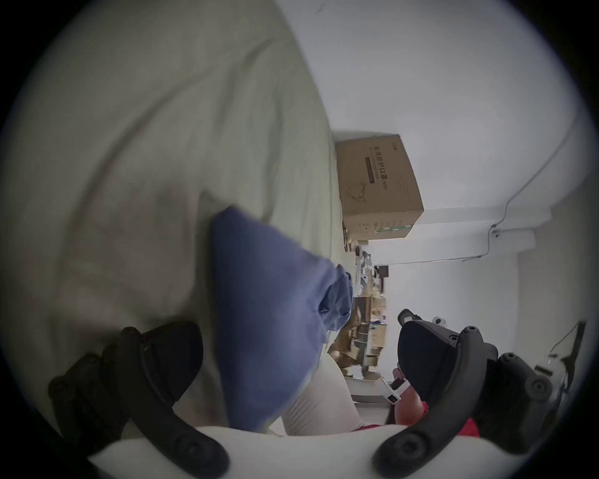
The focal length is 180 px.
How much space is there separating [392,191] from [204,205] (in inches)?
41.29

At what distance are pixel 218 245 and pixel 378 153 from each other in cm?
122.6

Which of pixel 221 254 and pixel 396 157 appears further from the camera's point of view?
pixel 396 157

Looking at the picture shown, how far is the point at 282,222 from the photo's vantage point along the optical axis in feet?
0.756

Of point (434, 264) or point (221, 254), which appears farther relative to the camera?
point (434, 264)

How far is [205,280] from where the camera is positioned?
0.103 meters

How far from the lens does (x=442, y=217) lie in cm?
202.9

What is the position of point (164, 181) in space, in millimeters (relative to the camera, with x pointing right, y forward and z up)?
(-76, 78, 33)

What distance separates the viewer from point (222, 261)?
0.341 feet

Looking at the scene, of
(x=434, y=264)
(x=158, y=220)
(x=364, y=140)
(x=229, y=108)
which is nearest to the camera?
(x=158, y=220)

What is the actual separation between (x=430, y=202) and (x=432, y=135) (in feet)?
3.936

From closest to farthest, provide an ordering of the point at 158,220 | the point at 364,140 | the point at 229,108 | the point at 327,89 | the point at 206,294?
the point at 158,220 → the point at 206,294 → the point at 229,108 → the point at 327,89 → the point at 364,140

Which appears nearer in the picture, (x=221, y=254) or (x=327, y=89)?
(x=221, y=254)

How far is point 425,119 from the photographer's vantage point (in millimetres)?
803

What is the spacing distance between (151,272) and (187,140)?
3.39 inches

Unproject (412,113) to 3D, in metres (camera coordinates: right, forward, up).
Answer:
(0.726, 0.796, 0.815)

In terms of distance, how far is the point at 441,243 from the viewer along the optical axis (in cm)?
273.4

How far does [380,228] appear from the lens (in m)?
1.112

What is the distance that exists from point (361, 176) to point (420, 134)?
619mm

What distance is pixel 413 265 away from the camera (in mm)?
3085

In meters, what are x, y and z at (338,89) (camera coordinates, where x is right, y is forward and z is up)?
(0.218, 0.735, 0.840)

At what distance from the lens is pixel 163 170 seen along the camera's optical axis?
76 millimetres

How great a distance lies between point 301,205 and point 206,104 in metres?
0.227
